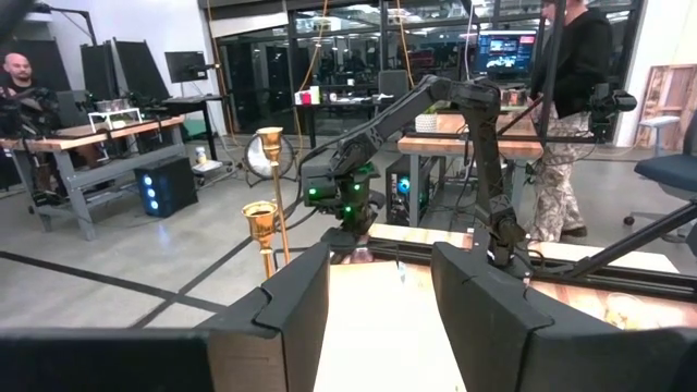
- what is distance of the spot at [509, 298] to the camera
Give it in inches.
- 2.7 in
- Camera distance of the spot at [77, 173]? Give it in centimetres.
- 277.3 cm
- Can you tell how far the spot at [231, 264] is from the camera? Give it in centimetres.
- 240.5 cm
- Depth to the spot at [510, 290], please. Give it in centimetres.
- 7.3 cm
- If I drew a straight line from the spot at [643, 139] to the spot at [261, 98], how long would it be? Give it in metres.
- 4.637 m
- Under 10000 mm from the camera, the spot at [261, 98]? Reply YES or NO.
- YES
